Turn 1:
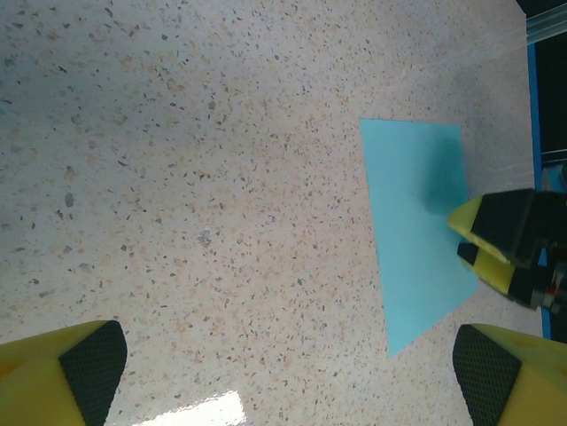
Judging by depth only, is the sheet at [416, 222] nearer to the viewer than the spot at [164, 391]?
nope
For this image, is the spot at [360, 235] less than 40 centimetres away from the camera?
yep
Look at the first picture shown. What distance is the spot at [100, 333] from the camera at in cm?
roughly 8.3 centimetres
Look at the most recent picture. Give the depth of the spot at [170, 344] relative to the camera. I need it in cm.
roughly 16.4 centimetres
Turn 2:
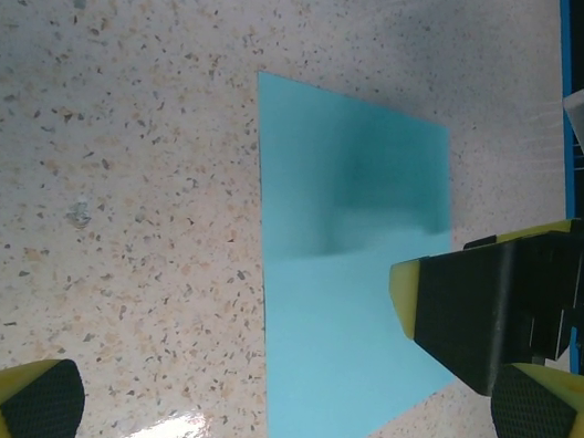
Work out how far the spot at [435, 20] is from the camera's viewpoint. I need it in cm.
roughly 33.1 centimetres
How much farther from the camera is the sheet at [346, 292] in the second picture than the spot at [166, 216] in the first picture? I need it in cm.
7.6 centimetres
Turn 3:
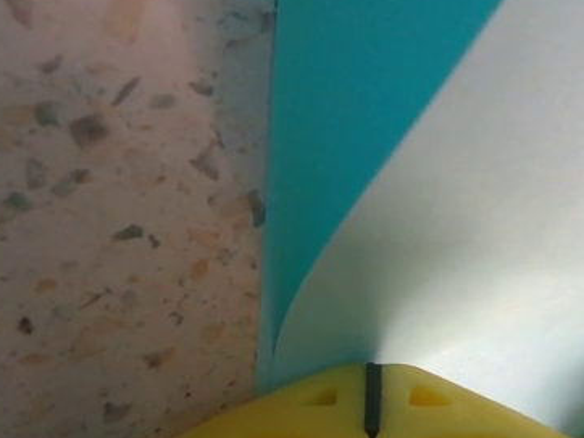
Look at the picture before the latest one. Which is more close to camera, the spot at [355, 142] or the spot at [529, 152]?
the spot at [355, 142]
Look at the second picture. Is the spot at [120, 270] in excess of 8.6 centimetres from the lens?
yep
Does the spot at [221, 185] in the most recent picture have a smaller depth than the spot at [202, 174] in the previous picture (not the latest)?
yep
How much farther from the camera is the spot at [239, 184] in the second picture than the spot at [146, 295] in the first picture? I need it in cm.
3.1 centimetres
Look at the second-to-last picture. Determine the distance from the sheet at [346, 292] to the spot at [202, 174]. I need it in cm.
roughly 11.2 centimetres
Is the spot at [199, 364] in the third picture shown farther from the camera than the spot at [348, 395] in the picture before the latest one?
nope
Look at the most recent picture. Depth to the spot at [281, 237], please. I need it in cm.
roughly 7.7 centimetres
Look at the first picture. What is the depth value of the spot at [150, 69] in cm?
roughly 16.5 centimetres
